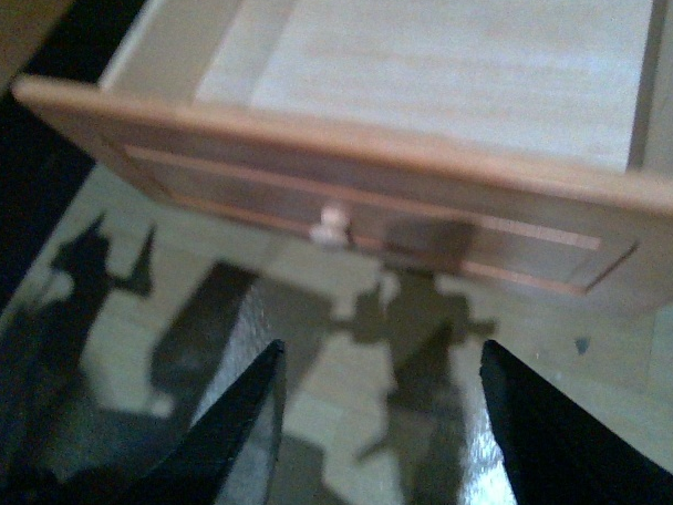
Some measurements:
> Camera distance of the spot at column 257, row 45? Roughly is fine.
Close to 14 inches.
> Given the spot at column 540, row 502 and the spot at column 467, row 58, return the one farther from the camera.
It's the spot at column 467, row 58.
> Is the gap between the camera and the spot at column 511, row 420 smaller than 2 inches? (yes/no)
no
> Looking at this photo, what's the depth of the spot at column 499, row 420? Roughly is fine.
The depth is 4 inches.
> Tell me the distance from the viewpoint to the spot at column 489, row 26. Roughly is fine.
Estimated at 13 inches.
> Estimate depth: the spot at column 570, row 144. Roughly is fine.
Its depth is about 11 inches.
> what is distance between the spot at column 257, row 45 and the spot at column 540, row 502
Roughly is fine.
I get 15 inches.
